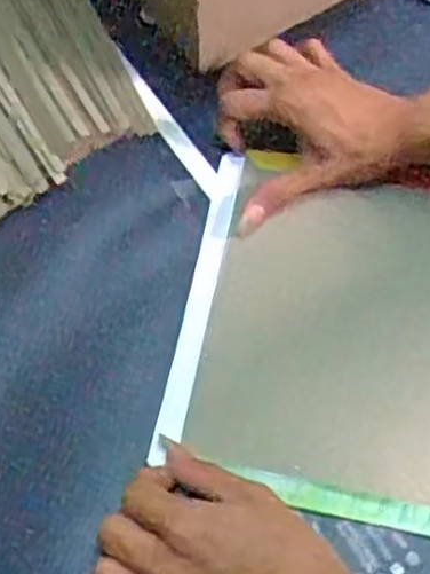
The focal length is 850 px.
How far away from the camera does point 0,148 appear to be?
59.1 centimetres

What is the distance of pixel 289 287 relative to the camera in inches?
21.56

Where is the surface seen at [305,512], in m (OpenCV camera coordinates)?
(0.049, 0.121, 0.480)

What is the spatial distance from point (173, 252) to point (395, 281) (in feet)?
0.48

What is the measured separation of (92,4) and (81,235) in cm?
22.0

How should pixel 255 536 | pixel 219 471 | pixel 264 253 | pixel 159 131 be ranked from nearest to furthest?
pixel 255 536
pixel 219 471
pixel 264 253
pixel 159 131

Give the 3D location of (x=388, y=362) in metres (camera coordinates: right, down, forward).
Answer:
(0.110, 0.047, 0.555)

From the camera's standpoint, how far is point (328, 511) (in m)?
0.48

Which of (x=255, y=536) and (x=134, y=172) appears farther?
(x=134, y=172)

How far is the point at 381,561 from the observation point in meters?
0.47

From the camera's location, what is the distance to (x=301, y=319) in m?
0.55

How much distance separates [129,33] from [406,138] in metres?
0.24

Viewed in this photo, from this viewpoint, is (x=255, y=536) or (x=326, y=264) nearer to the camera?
(x=255, y=536)

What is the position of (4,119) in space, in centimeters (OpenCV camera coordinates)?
(-15.2, -12.0, 59.8)

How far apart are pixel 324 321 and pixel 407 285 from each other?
0.198 ft

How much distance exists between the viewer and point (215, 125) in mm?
598

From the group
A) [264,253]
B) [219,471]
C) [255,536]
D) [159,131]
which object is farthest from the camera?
[159,131]

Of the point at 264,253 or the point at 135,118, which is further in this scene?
the point at 135,118

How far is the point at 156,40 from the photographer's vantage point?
2.132ft

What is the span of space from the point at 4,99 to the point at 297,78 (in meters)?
0.21

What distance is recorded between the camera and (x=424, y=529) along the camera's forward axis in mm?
477

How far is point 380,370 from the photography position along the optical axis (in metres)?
0.55

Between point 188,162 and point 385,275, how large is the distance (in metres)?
0.16
